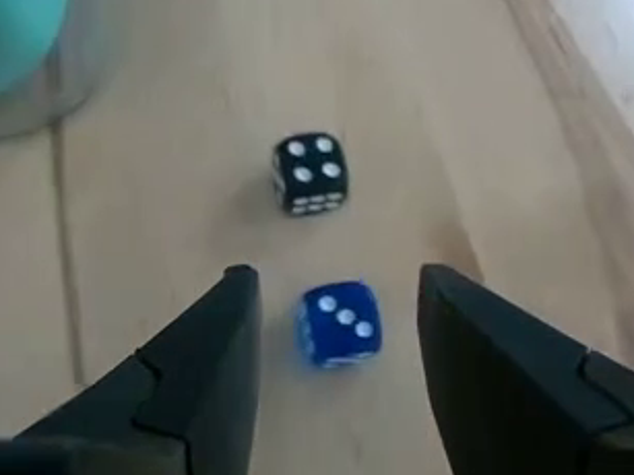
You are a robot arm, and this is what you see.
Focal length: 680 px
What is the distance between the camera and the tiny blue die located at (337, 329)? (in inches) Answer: 5.0 in
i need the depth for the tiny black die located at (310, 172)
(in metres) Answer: 0.139 m
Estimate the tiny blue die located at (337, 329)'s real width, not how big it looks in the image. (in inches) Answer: 0.6 in
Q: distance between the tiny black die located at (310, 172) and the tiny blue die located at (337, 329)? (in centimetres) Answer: 3.3 cm
